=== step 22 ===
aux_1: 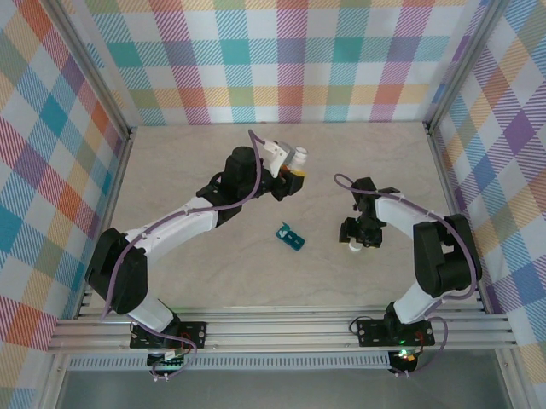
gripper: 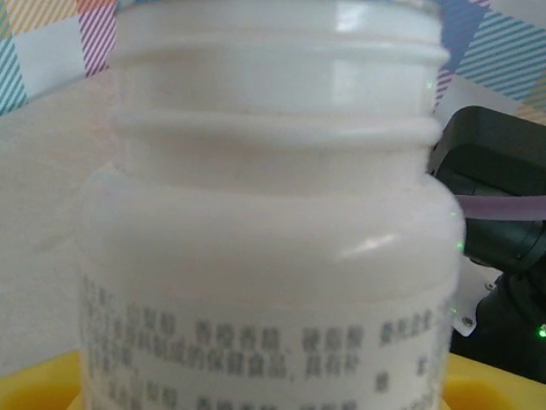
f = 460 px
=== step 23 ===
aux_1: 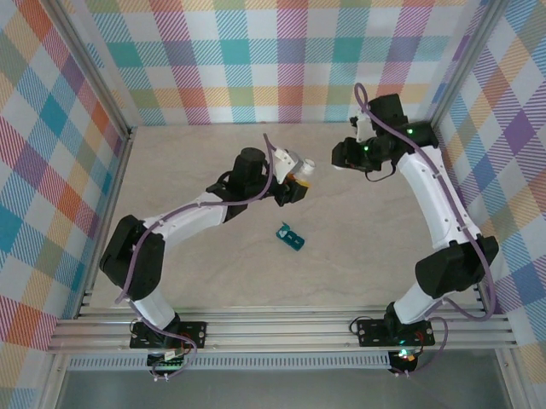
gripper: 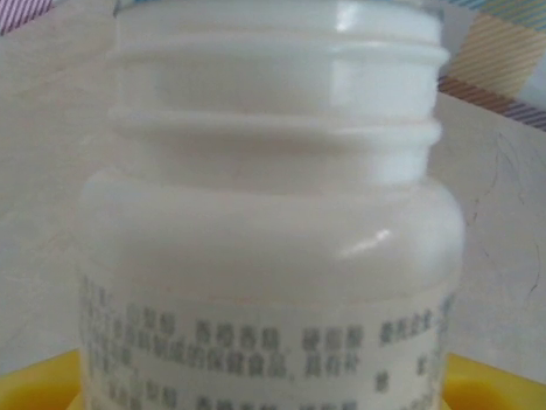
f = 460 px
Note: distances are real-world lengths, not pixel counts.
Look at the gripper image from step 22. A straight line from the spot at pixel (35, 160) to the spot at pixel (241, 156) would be 47.8 centimetres long.
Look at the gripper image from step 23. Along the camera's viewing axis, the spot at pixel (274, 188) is 4.8 centimetres out.
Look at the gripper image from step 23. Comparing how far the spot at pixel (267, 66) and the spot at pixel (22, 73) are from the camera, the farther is the spot at pixel (22, 73).
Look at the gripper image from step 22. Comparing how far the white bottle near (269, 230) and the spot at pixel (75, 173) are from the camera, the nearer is the white bottle near (269, 230).
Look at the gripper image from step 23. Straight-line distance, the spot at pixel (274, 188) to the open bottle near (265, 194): 0.1 centimetres.
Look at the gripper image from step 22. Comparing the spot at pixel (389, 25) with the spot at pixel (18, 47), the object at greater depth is the spot at pixel (18, 47).
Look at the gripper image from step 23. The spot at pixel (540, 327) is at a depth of 35.9 centimetres.
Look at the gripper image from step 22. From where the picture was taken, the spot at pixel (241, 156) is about 4.7 centimetres away.
